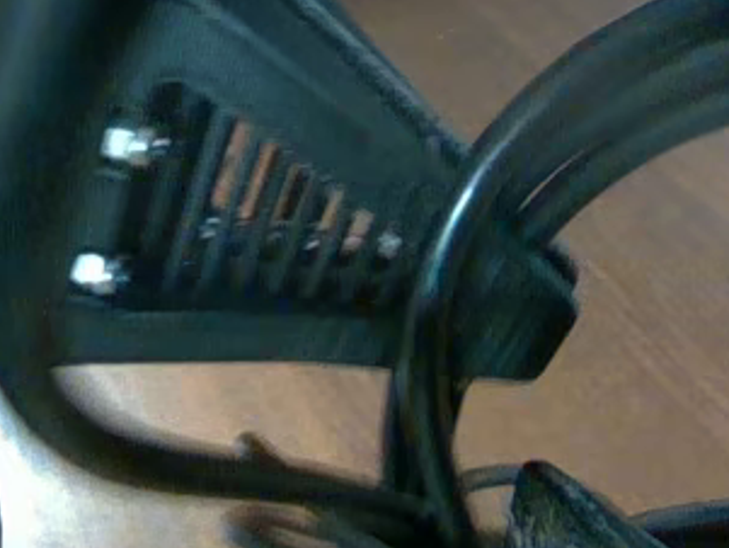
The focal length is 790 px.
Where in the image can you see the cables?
[425, 347]

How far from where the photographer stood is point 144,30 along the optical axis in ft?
0.291

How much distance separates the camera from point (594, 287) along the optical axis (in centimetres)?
50.9

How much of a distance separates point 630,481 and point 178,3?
417 millimetres

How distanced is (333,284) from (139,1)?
0.048 metres

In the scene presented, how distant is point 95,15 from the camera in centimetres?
8.4

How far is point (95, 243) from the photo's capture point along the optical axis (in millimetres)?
105

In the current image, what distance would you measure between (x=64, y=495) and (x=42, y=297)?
42.8cm

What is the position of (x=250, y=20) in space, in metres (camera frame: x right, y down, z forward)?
(-0.014, -0.031, 0.093)

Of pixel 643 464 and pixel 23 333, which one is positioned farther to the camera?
pixel 643 464

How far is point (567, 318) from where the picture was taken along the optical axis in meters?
0.111

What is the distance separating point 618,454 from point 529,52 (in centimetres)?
31.7

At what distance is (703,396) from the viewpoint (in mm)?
465

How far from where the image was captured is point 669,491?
0.441 m

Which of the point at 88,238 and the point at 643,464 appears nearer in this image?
the point at 88,238

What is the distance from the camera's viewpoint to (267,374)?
50.5cm

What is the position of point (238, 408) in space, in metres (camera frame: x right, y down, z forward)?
(-0.080, 0.084, 0.496)

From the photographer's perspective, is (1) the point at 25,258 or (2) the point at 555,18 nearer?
(1) the point at 25,258
